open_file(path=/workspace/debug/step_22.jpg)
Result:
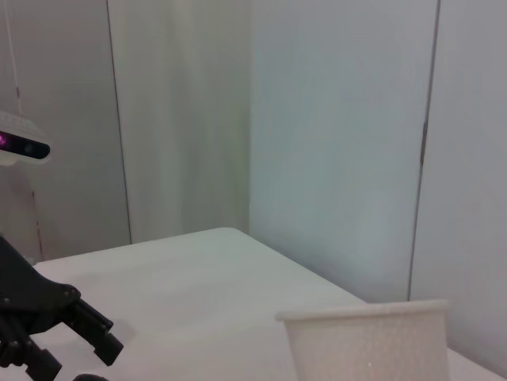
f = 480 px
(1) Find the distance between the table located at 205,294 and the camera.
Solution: 0.64 meters
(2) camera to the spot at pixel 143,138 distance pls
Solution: 1.74 meters
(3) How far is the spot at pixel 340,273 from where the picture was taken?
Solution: 0.69 meters
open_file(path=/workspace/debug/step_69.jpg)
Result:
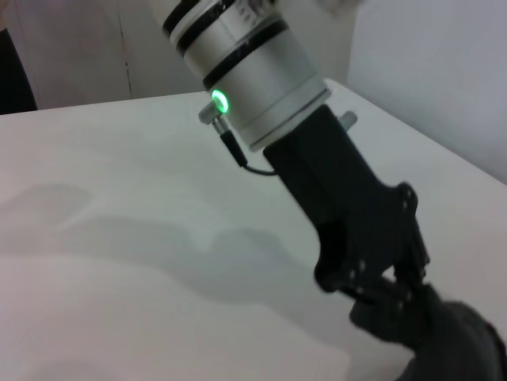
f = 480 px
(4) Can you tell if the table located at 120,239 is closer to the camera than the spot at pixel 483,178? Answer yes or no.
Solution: yes
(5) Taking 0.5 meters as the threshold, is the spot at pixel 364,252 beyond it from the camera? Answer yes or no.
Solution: no
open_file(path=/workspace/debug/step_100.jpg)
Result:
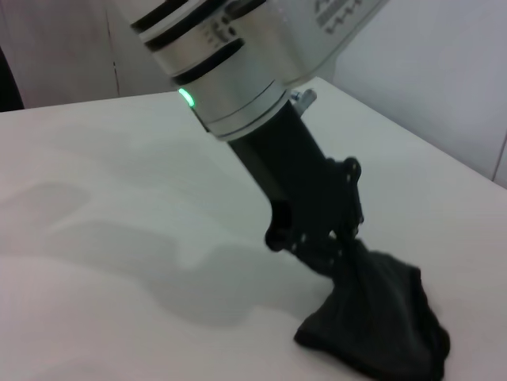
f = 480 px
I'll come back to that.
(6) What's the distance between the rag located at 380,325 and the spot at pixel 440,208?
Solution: 0.23 meters
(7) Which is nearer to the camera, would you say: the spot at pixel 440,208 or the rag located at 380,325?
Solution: the rag located at 380,325
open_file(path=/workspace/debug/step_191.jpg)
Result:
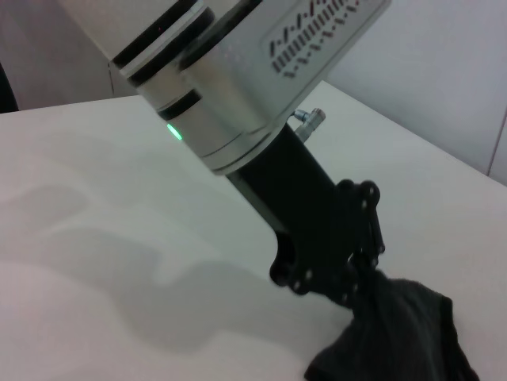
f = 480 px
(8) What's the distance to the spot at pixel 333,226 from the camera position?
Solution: 0.29 meters
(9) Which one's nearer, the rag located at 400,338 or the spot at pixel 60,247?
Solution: the rag located at 400,338
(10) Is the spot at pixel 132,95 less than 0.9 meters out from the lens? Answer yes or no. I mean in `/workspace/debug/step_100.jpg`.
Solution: no
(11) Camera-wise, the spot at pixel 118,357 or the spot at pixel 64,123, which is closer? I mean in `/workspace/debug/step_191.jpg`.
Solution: the spot at pixel 118,357
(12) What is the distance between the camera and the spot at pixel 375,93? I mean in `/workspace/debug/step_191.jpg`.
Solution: 0.76 meters
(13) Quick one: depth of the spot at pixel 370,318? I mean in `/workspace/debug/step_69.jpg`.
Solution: 0.28 meters
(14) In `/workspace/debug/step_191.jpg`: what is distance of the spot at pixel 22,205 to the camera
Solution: 0.50 meters
